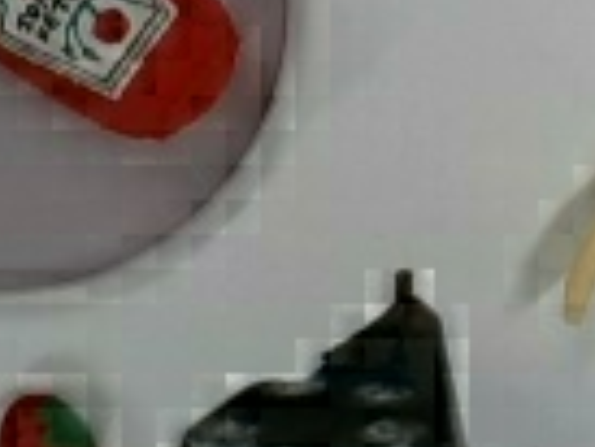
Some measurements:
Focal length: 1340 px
What's the camera's distance to pixel [419, 358]? 14.3 centimetres
Please report the distance between the lens and pixel [93, 28]. 52.0 centimetres
how far away is pixel [449, 288] from pixel [419, 358] 44.1 centimetres
Along the viewing direction, how far away is pixel [449, 288]? 58.1 centimetres
For the log: distance between pixel [93, 28] and pixel [32, 314]? 13.8 centimetres
Pixel [32, 314] — depth? 58.8 centimetres
